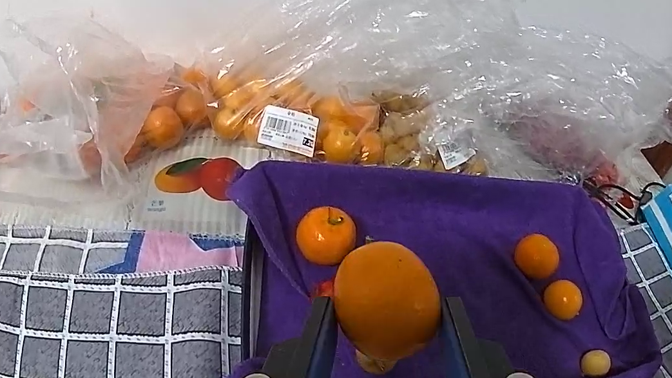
Q1. Someone named the side of the red fruit @ (216, 177) that the orange @ (326, 232) is on and got it right. Which side did they name, right or left?
A1. Right.

Q2. Asked which side of the red fruit @ (216, 177) the orange @ (326, 232) is on, which answer would be the truth, right or left?
A2. Right.

